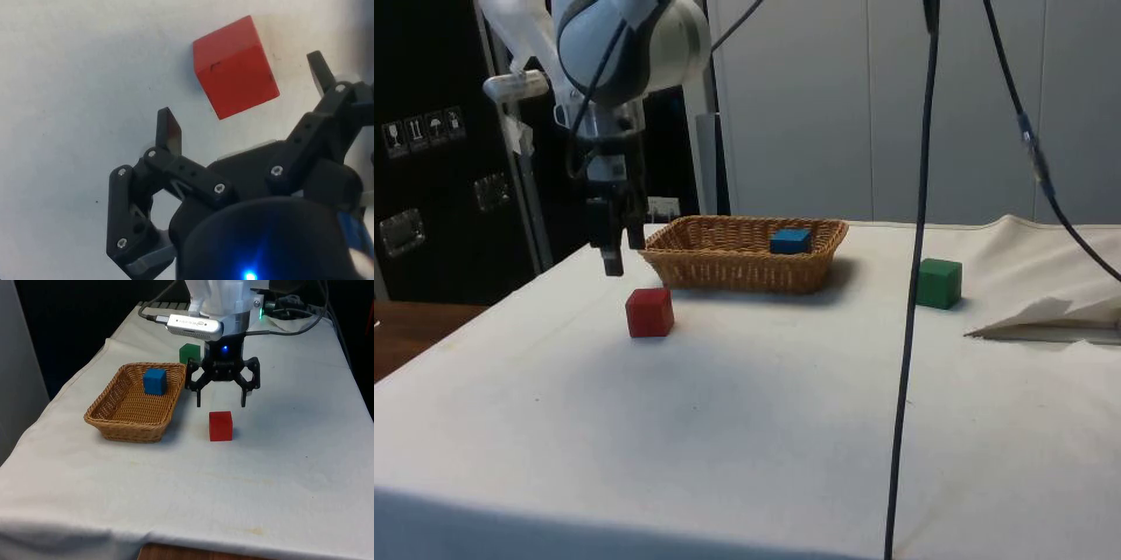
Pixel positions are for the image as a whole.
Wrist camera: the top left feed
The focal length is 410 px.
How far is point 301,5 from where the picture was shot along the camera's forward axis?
1.024ft

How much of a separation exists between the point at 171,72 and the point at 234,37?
3.19 inches

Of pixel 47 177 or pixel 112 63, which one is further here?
pixel 47 177

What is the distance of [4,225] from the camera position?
46.8 centimetres

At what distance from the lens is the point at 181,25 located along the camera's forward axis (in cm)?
32.1

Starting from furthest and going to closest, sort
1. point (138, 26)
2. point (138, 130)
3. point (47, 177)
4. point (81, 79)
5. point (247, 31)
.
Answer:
point (47, 177) → point (138, 130) → point (81, 79) → point (138, 26) → point (247, 31)

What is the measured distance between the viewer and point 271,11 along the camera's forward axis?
0.315m

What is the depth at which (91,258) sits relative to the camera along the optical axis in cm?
50.5

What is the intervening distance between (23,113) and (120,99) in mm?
90

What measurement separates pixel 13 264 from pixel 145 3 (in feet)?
1.236

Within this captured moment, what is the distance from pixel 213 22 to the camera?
1.049 feet

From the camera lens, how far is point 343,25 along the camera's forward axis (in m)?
0.321

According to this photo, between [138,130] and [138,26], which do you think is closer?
[138,26]

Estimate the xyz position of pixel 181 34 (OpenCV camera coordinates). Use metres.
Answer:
(-0.005, -0.083, 0.326)

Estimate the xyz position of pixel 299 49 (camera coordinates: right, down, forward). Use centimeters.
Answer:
(9.1, -7.3, 33.4)

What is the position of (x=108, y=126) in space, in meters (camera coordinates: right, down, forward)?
(-0.074, -0.013, 0.380)

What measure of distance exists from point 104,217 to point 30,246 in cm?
10.7

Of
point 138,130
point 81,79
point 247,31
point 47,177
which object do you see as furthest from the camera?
point 47,177

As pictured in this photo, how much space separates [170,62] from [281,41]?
90 millimetres

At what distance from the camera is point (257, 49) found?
0.818 ft

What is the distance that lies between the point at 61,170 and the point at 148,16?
187mm

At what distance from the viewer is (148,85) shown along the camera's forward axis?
35.4cm

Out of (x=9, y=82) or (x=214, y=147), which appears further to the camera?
(x=214, y=147)
